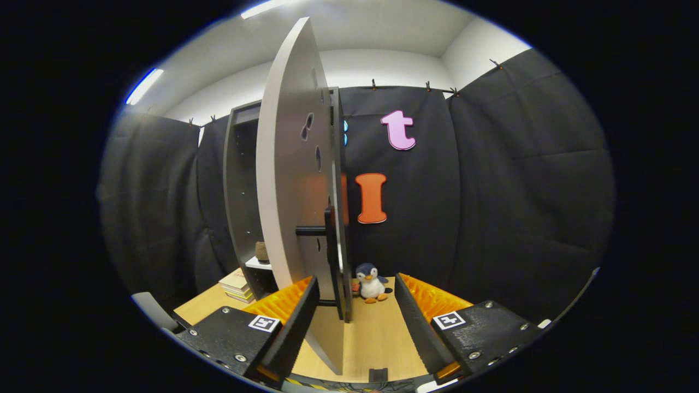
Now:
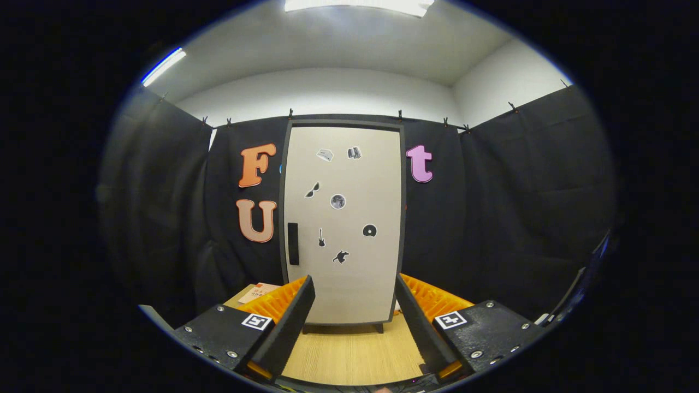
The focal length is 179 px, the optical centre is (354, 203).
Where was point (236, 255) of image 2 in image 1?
[229, 243]
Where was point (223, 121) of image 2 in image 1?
[208, 119]
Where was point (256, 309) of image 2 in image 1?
on the gripper
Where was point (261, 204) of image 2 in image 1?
hidden
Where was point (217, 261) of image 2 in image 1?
[212, 250]
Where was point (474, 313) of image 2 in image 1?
on the gripper
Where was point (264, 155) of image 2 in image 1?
hidden
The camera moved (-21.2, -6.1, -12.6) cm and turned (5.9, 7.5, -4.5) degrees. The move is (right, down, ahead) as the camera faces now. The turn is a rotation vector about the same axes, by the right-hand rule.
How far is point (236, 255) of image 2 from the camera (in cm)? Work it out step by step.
Match in image 1: (229, 243)
Lens distortion: too large to triangulate
Estimated depth ≈ 92.7 cm
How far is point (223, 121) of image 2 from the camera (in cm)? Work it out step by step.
Match in image 1: (208, 119)
Lens distortion: too large to triangulate
Estimated depth ≈ 103.0 cm
